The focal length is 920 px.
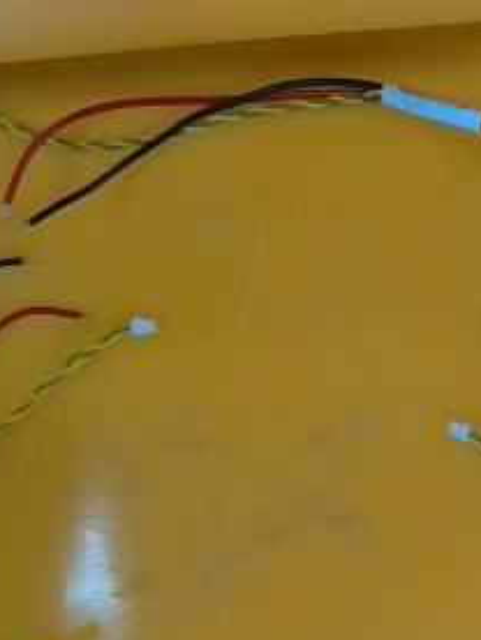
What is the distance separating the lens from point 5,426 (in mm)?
262

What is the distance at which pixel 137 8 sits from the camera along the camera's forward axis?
15.2cm

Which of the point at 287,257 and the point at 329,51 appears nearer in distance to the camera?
the point at 329,51

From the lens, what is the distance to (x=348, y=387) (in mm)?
246

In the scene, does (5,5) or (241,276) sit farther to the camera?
(241,276)

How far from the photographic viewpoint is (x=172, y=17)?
0.151 meters

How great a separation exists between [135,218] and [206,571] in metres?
0.110

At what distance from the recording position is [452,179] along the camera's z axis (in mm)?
220

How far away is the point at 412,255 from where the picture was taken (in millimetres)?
229

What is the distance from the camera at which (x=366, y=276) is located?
233 mm

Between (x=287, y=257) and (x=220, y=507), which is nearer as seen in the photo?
(x=287, y=257)

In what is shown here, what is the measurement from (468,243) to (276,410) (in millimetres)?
69

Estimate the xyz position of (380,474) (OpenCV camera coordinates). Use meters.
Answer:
(0.040, 0.043, 0.256)

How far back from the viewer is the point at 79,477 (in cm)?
26.7

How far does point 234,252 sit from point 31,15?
0.093 m

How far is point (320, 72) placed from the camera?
8.37 inches

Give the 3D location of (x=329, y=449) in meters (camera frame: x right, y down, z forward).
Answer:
(0.025, 0.036, 0.254)

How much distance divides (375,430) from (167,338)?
0.062 metres

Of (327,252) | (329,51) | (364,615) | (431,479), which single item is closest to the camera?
(329,51)

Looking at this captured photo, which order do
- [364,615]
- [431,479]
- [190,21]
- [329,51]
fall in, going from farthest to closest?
[364,615], [431,479], [329,51], [190,21]

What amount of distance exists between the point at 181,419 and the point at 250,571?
5.4 cm

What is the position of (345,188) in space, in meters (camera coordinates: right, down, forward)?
(0.026, -0.033, 0.224)
